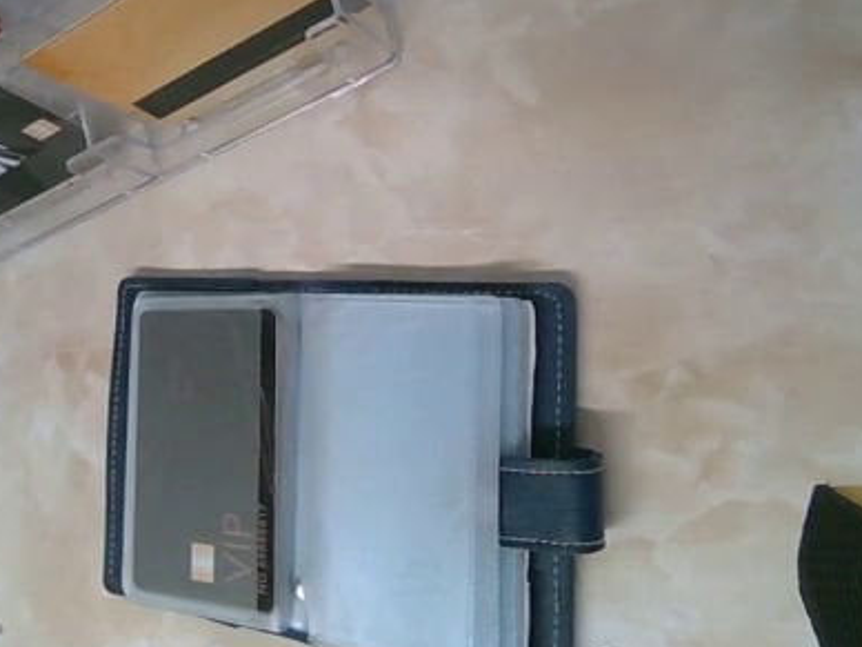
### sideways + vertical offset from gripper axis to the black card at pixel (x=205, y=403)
It's 2.0 in left and 3.9 in down in the gripper's frame.

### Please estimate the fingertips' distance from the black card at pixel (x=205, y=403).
The gap is 7.2 in.

